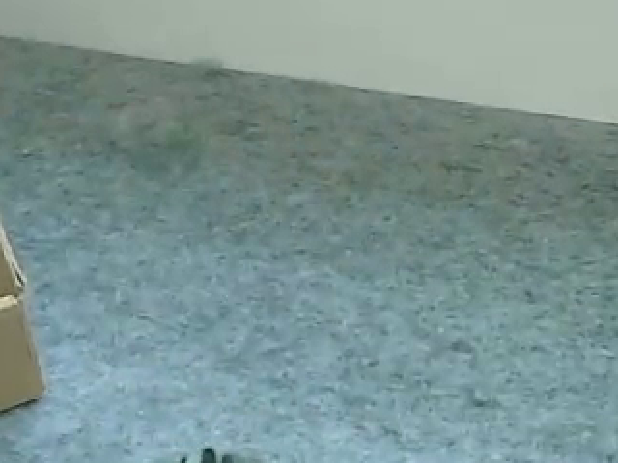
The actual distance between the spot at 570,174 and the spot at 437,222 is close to 3 in.
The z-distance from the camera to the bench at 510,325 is 12 in.
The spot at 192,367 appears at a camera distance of 11 in.
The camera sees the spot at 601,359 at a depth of 11 in.
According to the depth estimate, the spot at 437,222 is 14 in from the camera.
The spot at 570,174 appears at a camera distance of 15 in.
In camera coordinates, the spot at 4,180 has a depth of 15 in.
